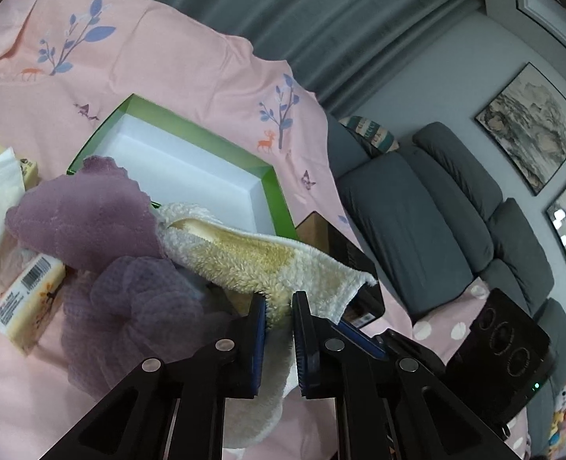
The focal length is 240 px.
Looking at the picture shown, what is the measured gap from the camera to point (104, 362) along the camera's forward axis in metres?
0.093

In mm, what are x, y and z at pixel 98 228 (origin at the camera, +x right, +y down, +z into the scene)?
(-125, -2, 130)

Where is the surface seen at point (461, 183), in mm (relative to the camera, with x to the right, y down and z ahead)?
(824, -220, 887)

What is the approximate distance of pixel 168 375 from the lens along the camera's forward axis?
0.202ft

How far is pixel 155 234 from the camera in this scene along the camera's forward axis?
15.9 centimetres

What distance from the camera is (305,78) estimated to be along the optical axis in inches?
42.14

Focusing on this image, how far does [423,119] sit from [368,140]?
1.499 ft

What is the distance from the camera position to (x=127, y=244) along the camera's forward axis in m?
0.147

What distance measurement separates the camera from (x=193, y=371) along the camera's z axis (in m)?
0.063

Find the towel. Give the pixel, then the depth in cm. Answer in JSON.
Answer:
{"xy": [244, 257], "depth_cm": 14.6}

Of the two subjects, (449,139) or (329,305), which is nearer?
(329,305)

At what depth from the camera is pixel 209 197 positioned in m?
0.354

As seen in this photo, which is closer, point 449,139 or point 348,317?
point 348,317

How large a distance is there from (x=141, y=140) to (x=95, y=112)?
103mm

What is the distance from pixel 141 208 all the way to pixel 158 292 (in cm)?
6.7

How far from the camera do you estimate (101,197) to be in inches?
5.22

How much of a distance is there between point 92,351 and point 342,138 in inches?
42.47

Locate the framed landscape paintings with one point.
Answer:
[530, 126]

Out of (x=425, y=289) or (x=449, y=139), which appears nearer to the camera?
(x=425, y=289)
